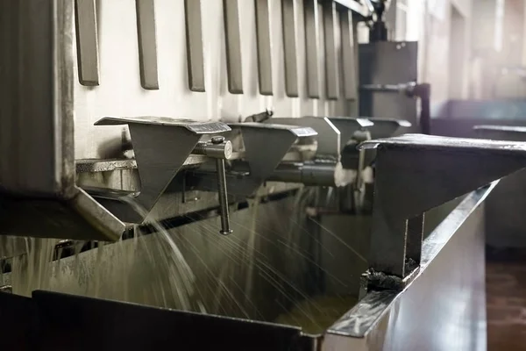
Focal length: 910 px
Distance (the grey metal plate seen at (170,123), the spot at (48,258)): 1 ft
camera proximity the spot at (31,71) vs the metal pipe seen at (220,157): the spot at (31,71)
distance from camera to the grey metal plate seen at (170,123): 5 ft
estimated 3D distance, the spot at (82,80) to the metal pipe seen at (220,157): 1 ft
